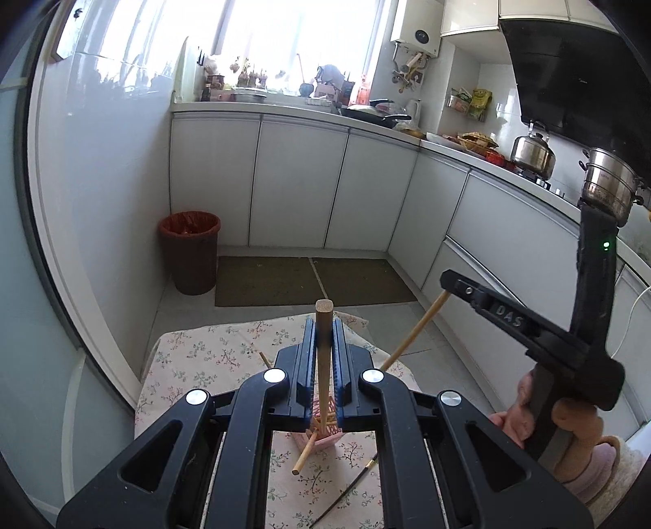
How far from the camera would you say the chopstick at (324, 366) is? About 120 mm
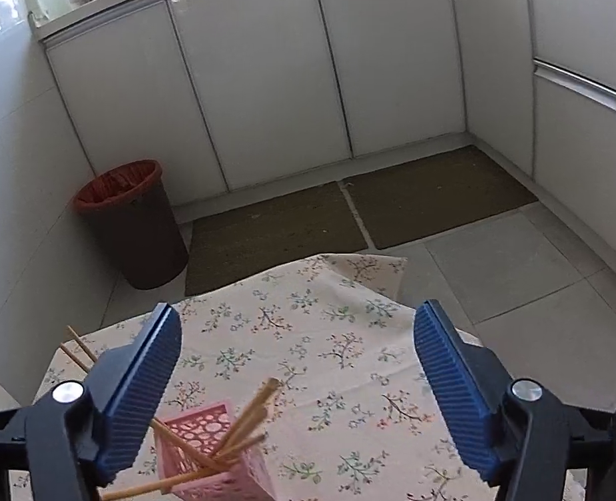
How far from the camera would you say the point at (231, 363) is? About 500 mm
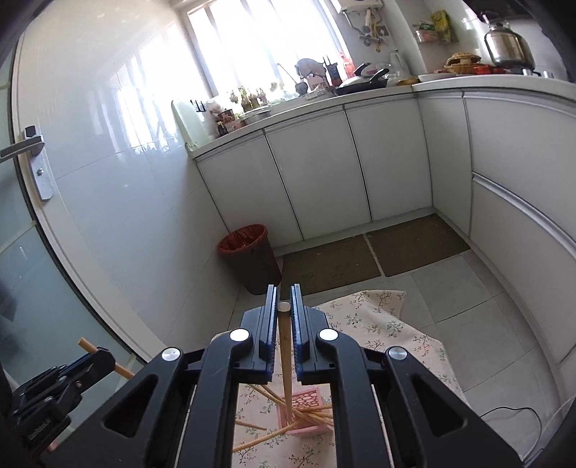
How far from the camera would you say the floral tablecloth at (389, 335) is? About 431 mm
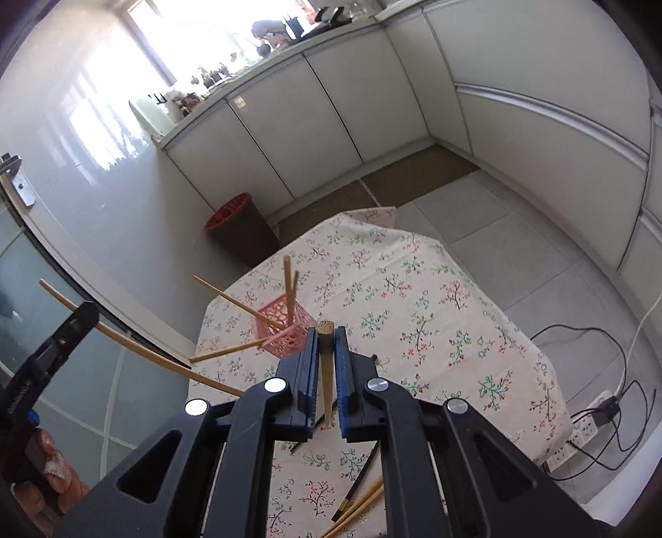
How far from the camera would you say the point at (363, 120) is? About 1058 mm
